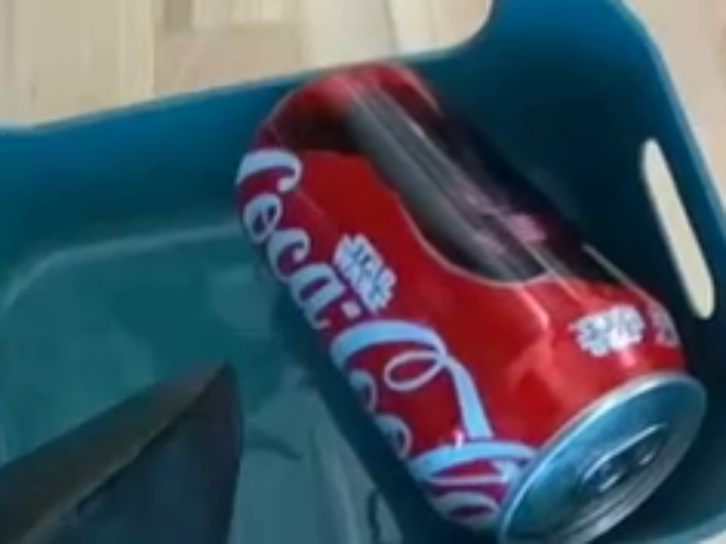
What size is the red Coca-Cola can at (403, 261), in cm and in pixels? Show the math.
Real size ≈ 12.4 cm
Edge pixels: (264, 122), (640, 498)
Size in the image = √((640 − 264)² + (498 − 122)²) = 532 px
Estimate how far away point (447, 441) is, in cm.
20.2
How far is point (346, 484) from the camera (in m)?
0.274
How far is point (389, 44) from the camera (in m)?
0.340
